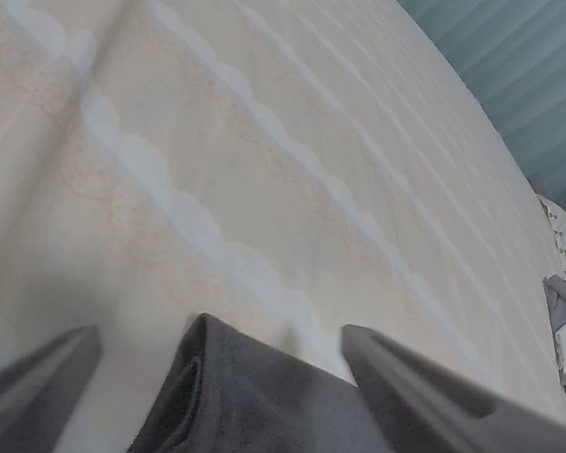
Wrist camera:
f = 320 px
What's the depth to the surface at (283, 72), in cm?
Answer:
That's 19.4 cm.
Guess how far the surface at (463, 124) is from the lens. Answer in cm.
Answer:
56.5 cm from the camera.
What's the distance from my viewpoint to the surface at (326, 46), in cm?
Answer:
26.3 cm from the camera.
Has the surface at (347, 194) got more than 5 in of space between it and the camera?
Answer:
Yes.
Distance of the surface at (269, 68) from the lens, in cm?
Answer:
It's 18.4 cm away.
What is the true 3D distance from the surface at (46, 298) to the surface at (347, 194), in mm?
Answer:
About 158 mm apart.
